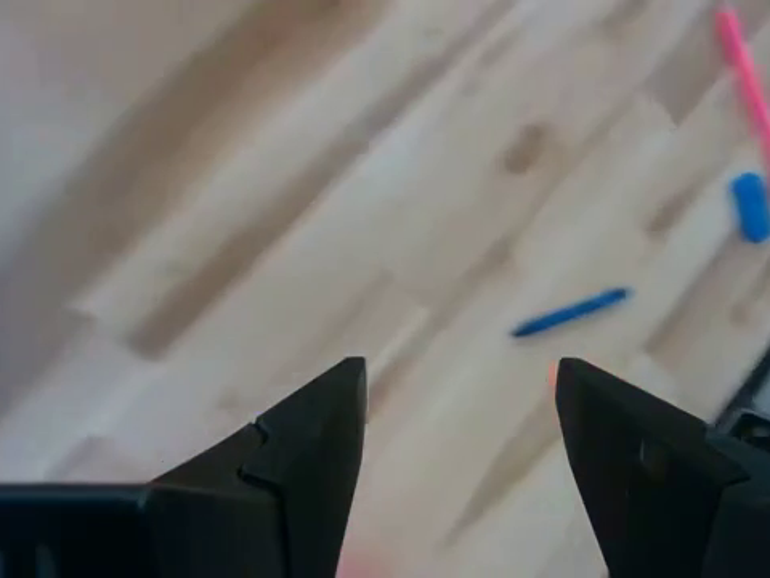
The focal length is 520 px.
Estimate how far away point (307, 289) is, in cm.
27.2
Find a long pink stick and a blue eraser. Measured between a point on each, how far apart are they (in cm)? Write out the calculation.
Long pink stick: at (756, 111), depth ≈ 37.6 cm
Blue eraser: at (751, 204), depth ≈ 37.6 cm
Offset in the image plane ≈ 6.8 cm
Depth offset = 37.6 − 37.6 = 0.0 cm
Distance = √(offset in the image plane² + depth offset²) = √(6.8² + 0.0²) = 6.8 cm
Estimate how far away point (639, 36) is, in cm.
33.5
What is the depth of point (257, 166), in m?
0.26
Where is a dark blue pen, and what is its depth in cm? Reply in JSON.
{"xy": [571, 313], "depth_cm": 32.9}
